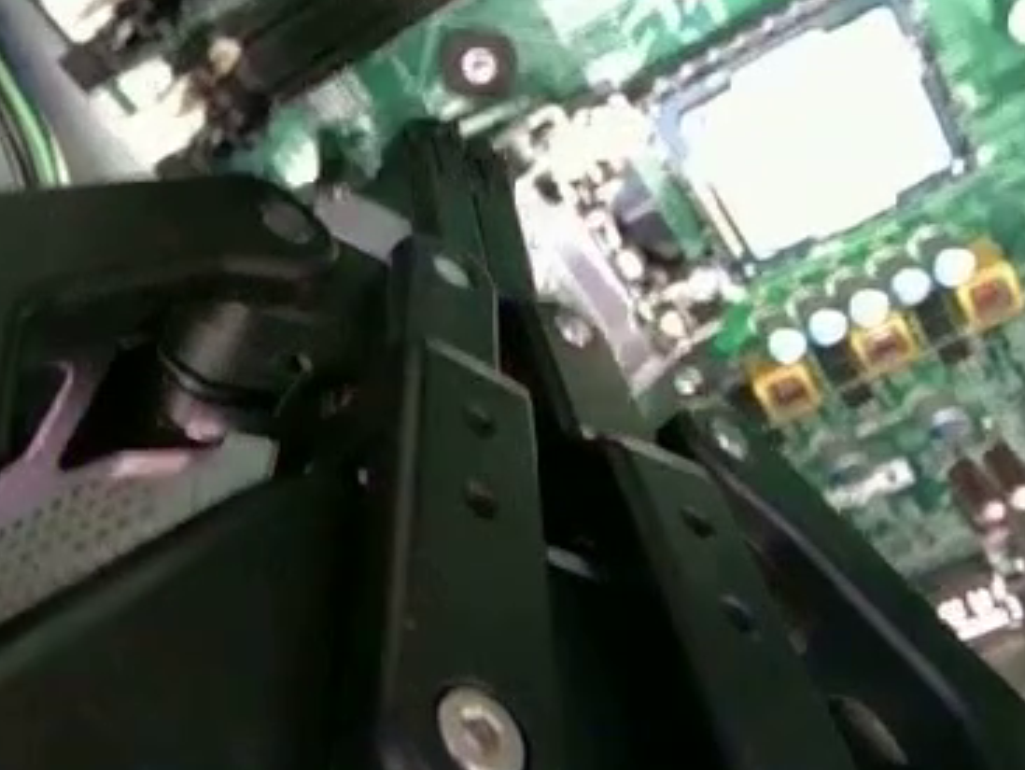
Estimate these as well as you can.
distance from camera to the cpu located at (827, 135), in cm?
About 16.9 cm from the camera.
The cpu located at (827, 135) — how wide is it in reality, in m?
It's about 0.036 m across.
